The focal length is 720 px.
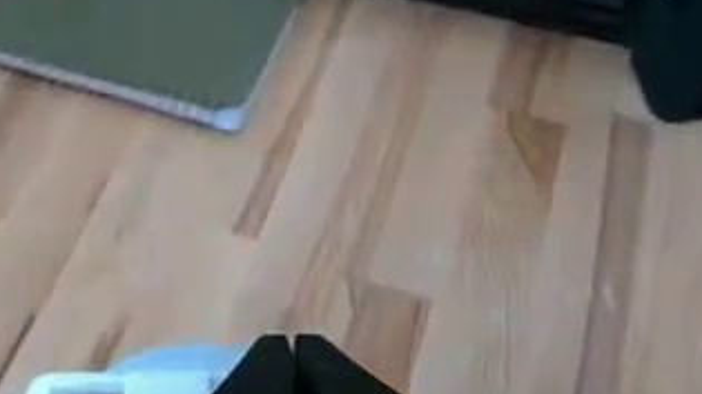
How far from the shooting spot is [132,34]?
409 millimetres

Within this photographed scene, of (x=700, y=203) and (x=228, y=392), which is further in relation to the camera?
(x=700, y=203)

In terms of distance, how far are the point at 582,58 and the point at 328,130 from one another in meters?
0.15

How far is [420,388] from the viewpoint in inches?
12.95

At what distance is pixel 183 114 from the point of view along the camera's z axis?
38.8 centimetres

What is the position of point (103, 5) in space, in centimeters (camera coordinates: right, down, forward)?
(-14.7, -11.5, 42.0)

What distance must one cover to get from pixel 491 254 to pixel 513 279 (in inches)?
0.62

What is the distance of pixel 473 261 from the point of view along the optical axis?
0.36 m

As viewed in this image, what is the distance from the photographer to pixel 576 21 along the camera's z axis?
43.8cm

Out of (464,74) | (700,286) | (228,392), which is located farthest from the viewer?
(464,74)

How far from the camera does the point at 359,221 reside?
37.0 cm

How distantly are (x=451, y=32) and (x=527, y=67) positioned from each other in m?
0.05

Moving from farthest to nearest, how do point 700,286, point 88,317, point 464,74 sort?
point 464,74
point 700,286
point 88,317

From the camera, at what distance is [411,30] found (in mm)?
438

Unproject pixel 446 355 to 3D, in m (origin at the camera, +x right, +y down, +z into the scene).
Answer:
(0.043, 0.073, 0.338)

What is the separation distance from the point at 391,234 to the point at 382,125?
67 mm

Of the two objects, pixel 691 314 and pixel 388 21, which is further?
pixel 388 21

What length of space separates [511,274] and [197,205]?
158 mm

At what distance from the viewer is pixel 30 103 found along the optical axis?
38.9 cm

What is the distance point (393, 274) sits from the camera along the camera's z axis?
0.36 m

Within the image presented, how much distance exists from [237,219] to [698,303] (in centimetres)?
22.2

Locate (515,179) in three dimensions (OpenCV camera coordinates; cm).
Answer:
(8.2, -0.8, 39.1)

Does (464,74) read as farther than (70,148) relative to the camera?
Yes
